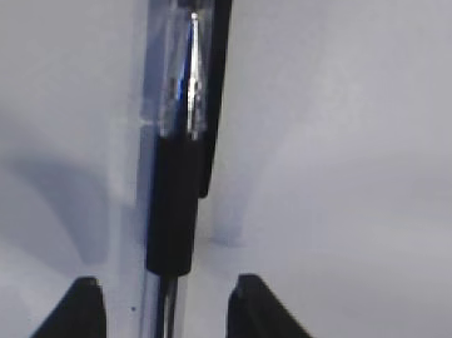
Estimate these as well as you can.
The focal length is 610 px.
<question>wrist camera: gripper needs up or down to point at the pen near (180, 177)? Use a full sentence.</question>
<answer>To line up on the pen near (180, 177), the camera view shows the gripper should go up.</answer>
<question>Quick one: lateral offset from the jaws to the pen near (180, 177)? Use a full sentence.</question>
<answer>To line the gripper up with the pen near (180, 177), it needs to move 4 mm to the right.</answer>
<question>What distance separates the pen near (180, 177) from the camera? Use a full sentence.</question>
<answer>Measured from the camera, the pen near (180, 177) is 128 mm away.</answer>
